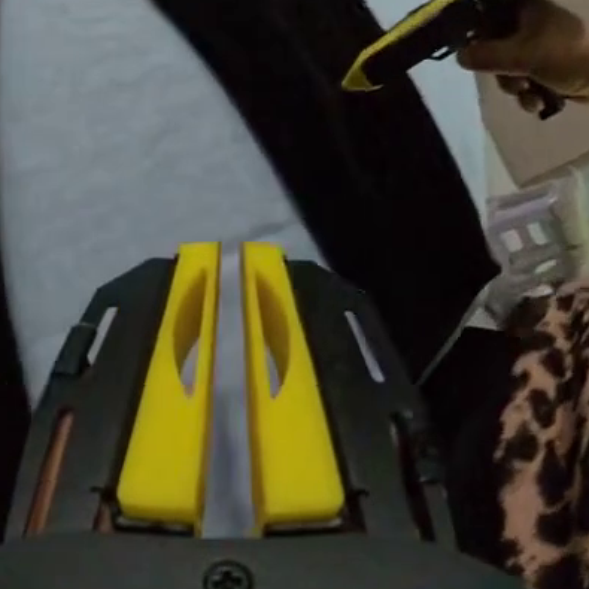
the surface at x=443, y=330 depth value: 13.4 inches
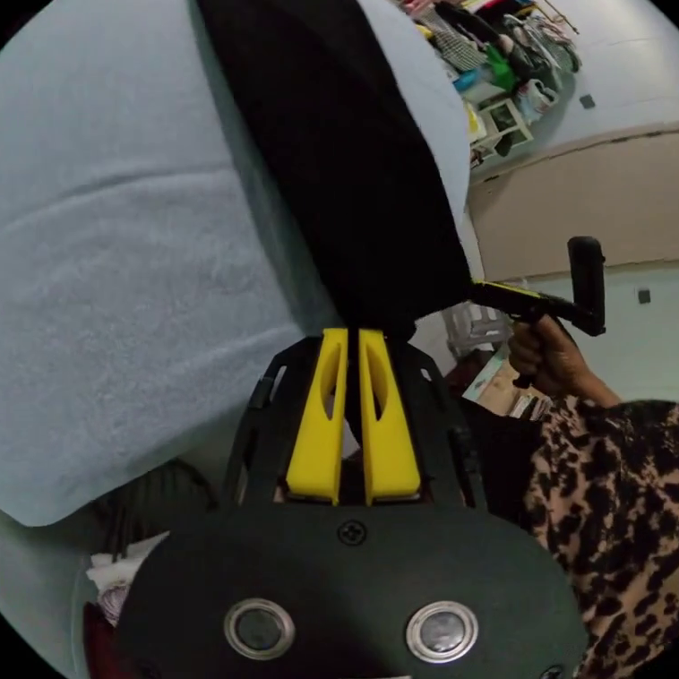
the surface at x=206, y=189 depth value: 5.9 inches
